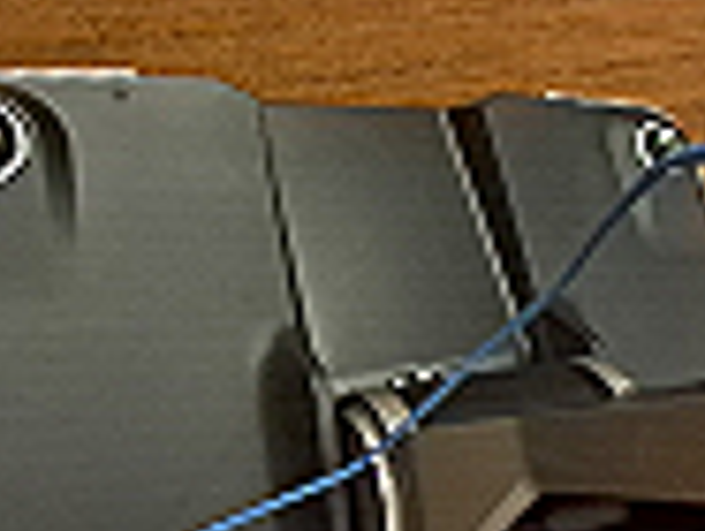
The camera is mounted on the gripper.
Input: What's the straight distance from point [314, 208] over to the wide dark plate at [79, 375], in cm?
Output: 20.3 cm
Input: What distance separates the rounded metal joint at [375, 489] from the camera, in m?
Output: 0.348 m
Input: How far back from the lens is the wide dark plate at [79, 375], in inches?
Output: 16.3 in
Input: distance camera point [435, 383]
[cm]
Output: 39.2 cm
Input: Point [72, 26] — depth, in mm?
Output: 771 mm
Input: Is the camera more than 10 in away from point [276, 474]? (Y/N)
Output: Y
